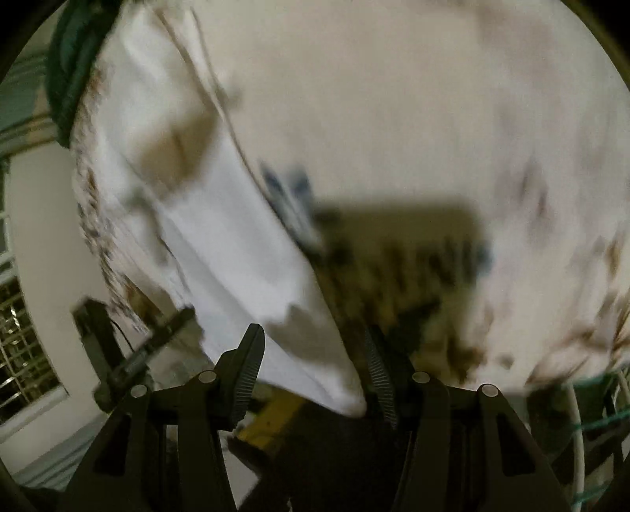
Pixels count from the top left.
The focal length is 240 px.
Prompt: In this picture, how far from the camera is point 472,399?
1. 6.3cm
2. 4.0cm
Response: 1

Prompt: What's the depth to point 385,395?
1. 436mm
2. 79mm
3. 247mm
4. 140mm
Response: 2

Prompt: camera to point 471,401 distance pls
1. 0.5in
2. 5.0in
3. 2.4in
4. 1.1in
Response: 3

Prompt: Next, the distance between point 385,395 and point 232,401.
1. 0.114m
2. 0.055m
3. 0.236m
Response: 2

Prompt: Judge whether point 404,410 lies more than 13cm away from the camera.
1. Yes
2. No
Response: 2

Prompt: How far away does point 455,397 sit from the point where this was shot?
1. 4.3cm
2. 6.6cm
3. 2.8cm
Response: 2

